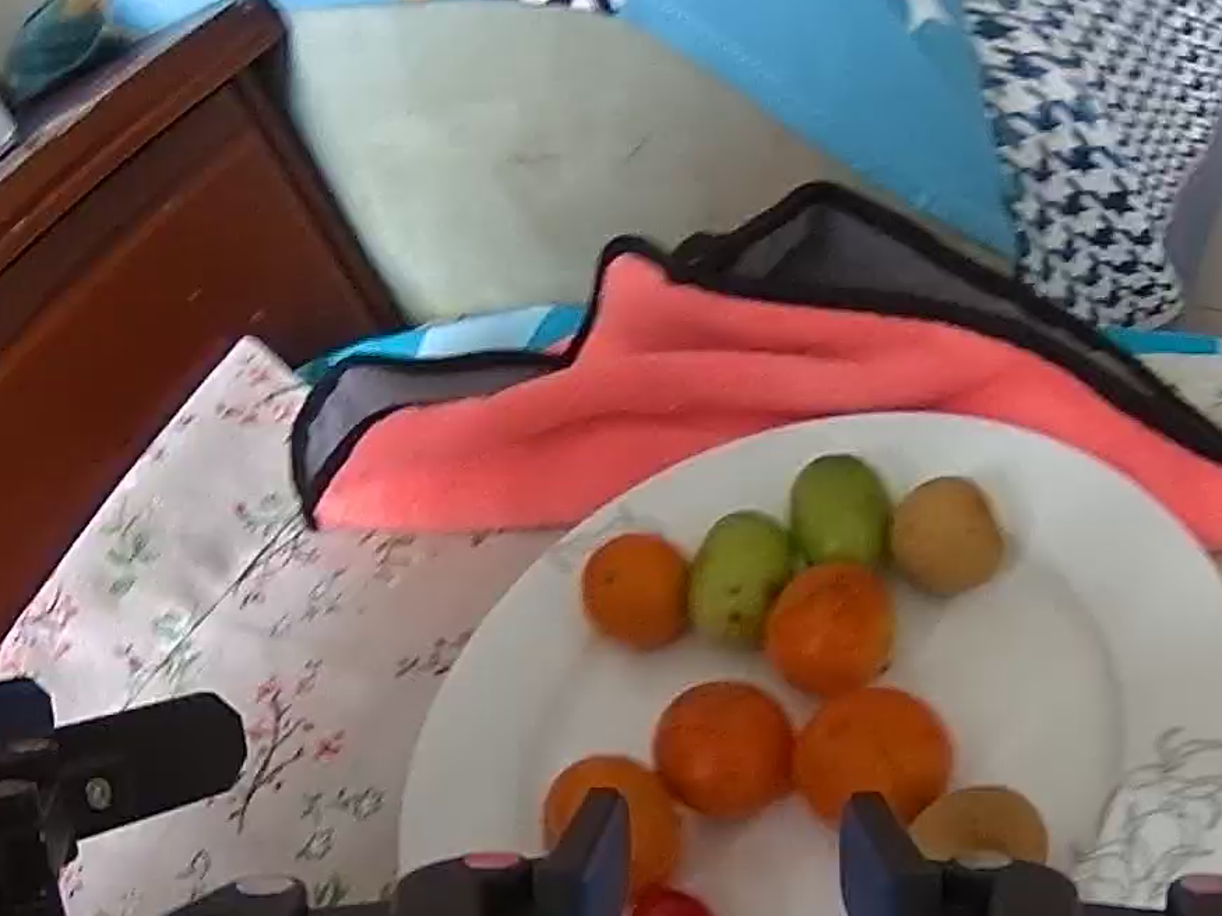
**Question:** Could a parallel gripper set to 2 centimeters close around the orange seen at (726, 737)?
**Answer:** No.

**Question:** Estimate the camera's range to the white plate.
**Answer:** 22.2 centimeters.

